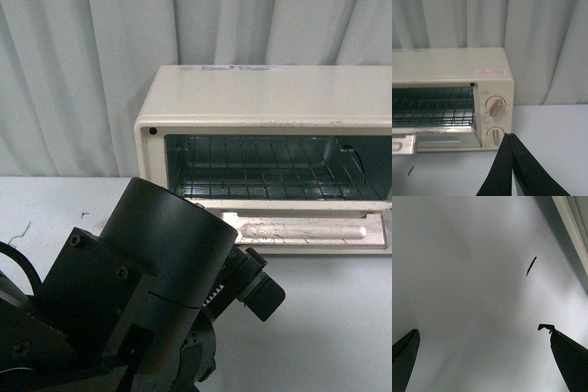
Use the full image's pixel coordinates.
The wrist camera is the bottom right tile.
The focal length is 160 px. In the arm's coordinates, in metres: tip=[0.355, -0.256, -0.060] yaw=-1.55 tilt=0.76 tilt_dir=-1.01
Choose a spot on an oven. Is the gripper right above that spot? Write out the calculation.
Oven: at (581, 232)
Going straight down, the gripper lands at: (459, 321)
Gap right in the picture ≈ 0.103 m
Gap up in the picture ≈ 0.071 m
Picture right, in the arm's axes = (cos(yaw), sin(yaw)) = (cos(-1.55), sin(-1.55)) = (0.021, -1.000)
Picture up, in the arm's axes = (-sin(yaw), cos(yaw)) = (1.000, 0.021)
Move = gap right × picture right + gap up × picture up = 0.103 × (0.021, -1.000) + 0.071 × (1.000, 0.021) = (0.073, -0.102) m
Goal = tip + move = (0.355, -0.256) + (0.073, -0.102) = (0.428, -0.358) m
Distance to move = √(0.073² + (-0.102)²) = 0.125 m
Lined up (within 0.02 m)? 0.125 ≥ 0.02, so no
